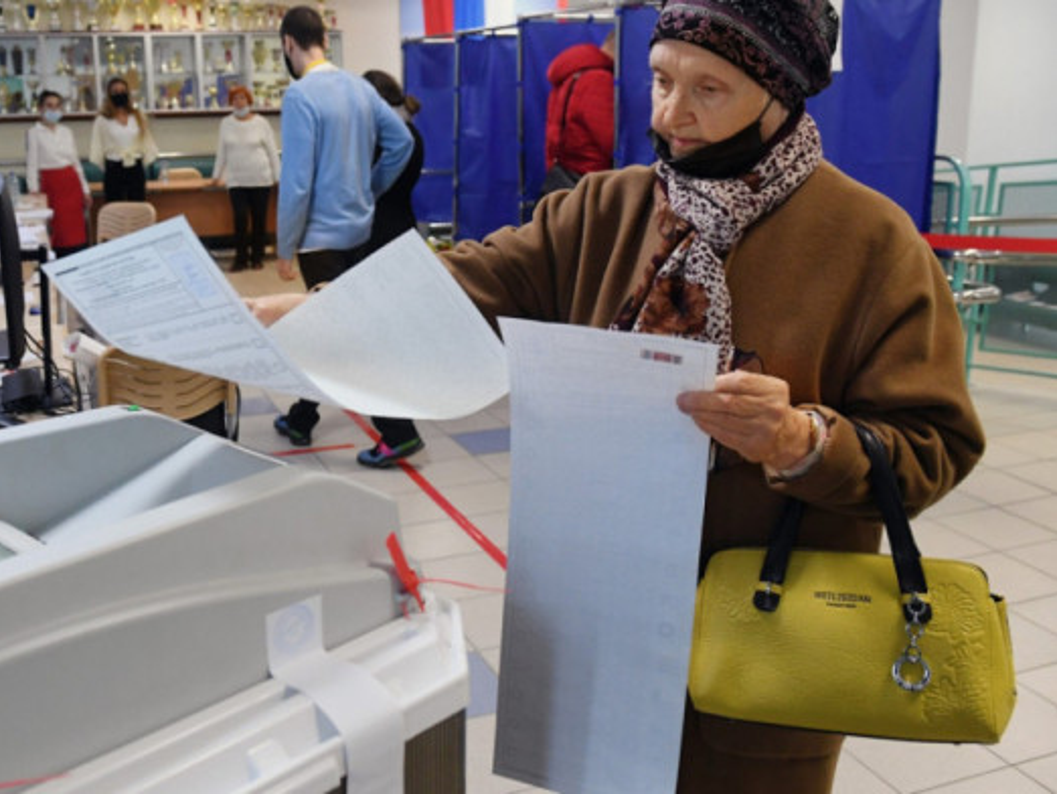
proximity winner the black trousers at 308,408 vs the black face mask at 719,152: the black face mask
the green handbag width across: 0.31 meters
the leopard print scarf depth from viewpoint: 1.49 meters
